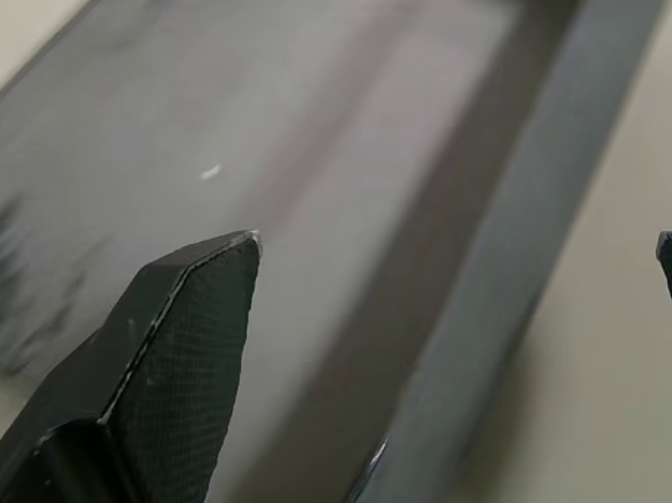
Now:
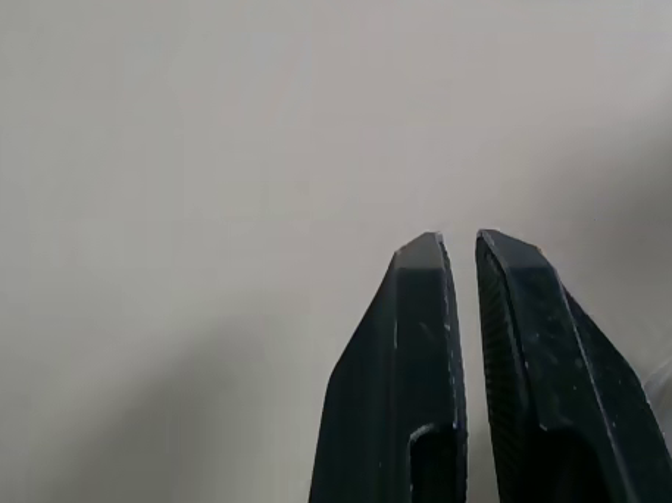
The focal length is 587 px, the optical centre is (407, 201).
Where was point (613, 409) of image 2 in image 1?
on the gripper
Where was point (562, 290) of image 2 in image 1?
on the gripper
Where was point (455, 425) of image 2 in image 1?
on the gripper
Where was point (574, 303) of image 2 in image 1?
on the gripper
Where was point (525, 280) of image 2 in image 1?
on the gripper
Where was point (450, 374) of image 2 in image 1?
on the gripper
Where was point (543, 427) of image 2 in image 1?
on the gripper
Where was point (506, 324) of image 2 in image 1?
on the gripper
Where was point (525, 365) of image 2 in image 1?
on the gripper
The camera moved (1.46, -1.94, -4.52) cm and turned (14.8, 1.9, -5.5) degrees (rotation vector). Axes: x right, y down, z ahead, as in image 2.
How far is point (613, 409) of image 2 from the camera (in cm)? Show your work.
Same point in image 1: it moves with the camera, so can't triangulate
Depth by eye ≈ 6.2 cm
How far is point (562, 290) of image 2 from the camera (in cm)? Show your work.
Same point in image 1: it moves with the camera, so can't triangulate
Depth by eye ≈ 7.5 cm
